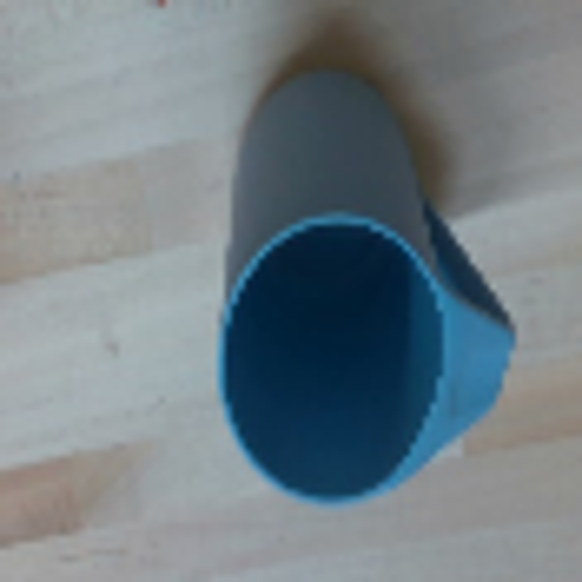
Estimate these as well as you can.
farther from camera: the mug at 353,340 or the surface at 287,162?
Farther: the mug at 353,340
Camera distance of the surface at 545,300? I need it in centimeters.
It's roughly 41.0 cm from the lens.
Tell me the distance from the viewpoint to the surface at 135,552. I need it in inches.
Maybe 18.0 in.
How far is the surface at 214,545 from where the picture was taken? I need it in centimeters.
45.6 cm from the camera.
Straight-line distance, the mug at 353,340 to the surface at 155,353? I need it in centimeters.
11.1 cm
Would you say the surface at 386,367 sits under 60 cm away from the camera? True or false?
True.
